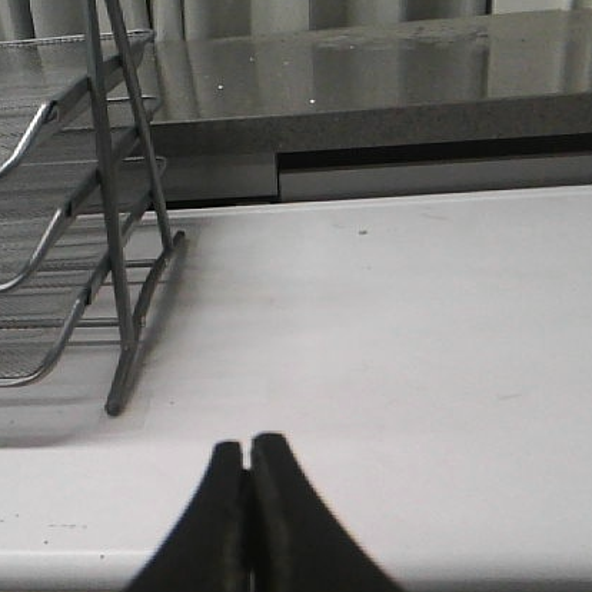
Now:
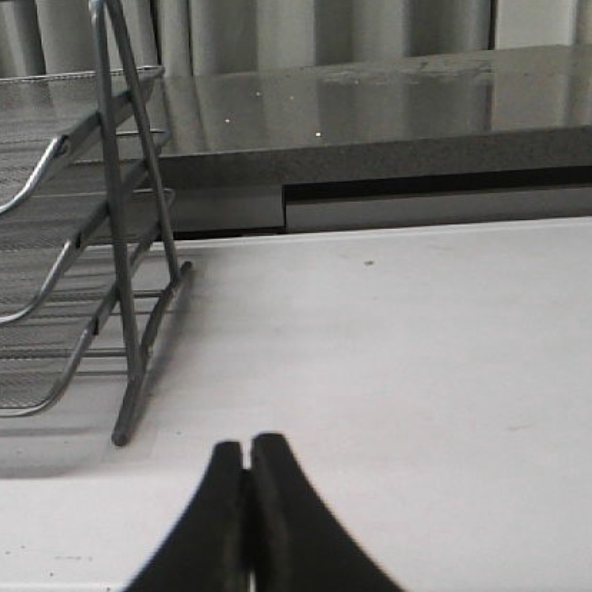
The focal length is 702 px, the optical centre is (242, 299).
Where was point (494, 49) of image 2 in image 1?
[490, 14]
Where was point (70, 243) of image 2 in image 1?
[61, 212]
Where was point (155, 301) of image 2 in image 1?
[147, 271]
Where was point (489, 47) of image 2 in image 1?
[486, 12]
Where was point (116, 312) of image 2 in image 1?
[108, 282]
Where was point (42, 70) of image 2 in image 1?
[30, 34]
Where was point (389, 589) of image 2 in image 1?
on the gripper
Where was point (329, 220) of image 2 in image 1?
[323, 189]
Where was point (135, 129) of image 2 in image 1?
[126, 95]
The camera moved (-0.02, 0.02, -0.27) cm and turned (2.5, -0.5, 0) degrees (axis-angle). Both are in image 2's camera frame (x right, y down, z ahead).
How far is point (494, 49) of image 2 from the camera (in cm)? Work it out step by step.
In image 1: (490, 14)
Lens distortion: small
Without the rotation = (490, 14) rotated by (-2.5, 0.5, 0) degrees = (493, 48)
Disparity in x = 493 - 494 = -1 px, too small to triangulate
Depth ~ 122.1 cm
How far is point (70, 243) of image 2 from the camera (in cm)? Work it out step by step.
In image 1: (61, 212)
Lens distortion: small
Without the rotation = (61, 212) rotated by (-2.5, 0.5, 0) degrees = (68, 243)
Disparity in x = 68 - 70 = -2 px, too small to triangulate
Depth ~ 41.4 cm
